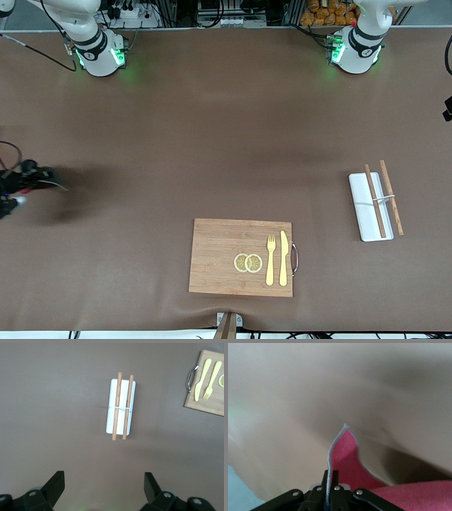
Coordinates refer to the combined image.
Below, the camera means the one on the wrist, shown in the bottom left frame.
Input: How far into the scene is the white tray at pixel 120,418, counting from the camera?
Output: Around 55.3 cm.
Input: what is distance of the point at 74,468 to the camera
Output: Its depth is about 66.3 cm.
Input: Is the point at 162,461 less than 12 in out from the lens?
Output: Nope
